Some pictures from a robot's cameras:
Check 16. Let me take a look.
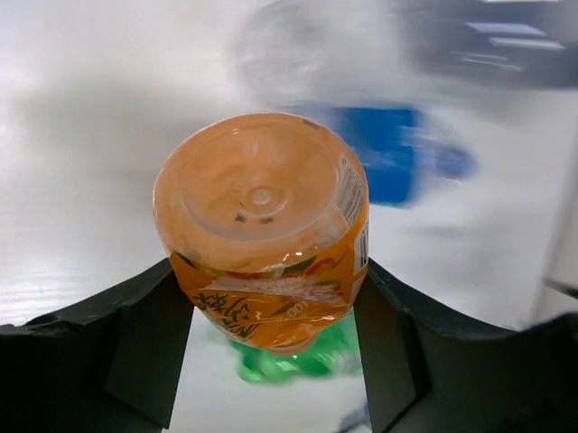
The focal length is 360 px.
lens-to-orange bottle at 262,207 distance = 9.8 cm
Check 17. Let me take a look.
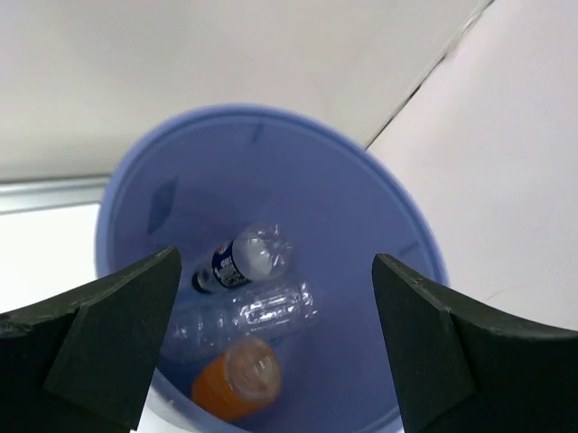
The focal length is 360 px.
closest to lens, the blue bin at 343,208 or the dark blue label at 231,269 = the blue bin
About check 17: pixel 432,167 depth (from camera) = 61.3 cm
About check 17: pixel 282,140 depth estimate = 31.2 cm
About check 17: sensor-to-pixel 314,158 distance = 32.4 cm
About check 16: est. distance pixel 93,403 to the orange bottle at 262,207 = 5.8 cm
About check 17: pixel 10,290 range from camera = 38.4 cm
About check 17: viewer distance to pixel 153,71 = 39.3 cm
